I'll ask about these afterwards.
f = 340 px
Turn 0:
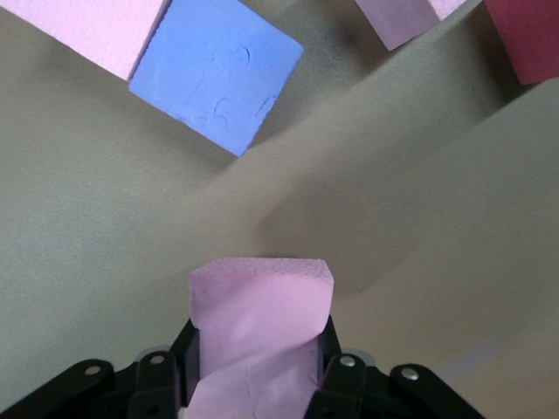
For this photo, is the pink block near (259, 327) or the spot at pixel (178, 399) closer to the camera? The spot at pixel (178, 399) sits closer.
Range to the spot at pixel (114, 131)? 8.3 in.
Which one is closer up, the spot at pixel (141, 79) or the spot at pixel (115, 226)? Going with the spot at pixel (141, 79).
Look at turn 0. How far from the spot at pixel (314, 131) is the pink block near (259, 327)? Around 5.2 in.
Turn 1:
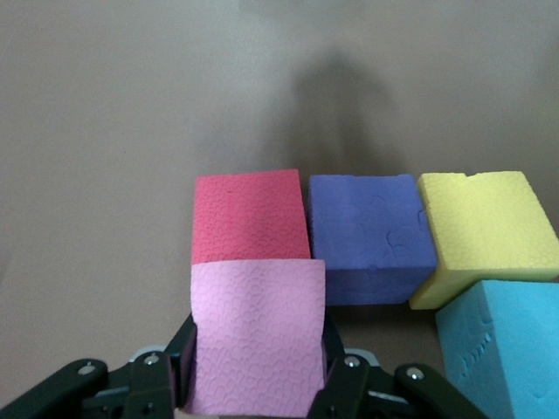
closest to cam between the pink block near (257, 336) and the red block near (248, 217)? It's the pink block.
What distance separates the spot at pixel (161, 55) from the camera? Roughly 14.4 in.
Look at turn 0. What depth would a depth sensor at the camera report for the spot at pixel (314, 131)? Roughly 8.6 in.
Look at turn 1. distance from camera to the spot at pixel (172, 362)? Looks like 4.8 in.
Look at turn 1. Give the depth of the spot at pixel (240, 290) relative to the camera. The depth is 5.6 in.
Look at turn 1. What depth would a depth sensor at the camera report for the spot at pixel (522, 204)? 6.9 in or so.
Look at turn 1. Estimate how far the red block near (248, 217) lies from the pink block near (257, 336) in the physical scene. Just about 2.6 in.
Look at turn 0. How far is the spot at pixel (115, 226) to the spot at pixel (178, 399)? Estimated: 6.0 in.
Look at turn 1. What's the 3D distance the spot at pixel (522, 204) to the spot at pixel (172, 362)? My estimate is 7.2 in.
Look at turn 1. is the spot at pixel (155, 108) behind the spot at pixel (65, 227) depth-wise Yep
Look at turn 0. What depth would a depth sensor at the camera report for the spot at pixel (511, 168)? The depth is 9.1 in.
